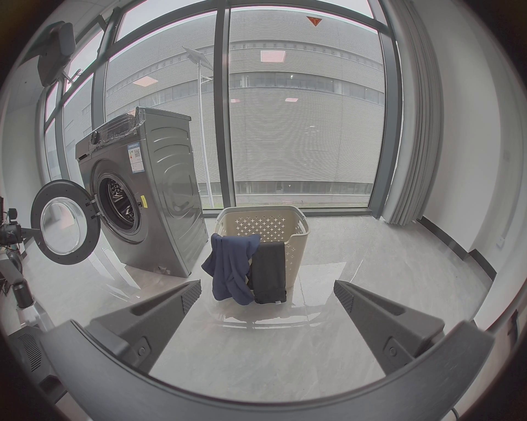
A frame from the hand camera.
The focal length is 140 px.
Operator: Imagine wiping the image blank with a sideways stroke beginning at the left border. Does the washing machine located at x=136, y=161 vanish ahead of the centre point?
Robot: yes
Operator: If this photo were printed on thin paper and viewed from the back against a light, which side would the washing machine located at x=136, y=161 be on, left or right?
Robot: right
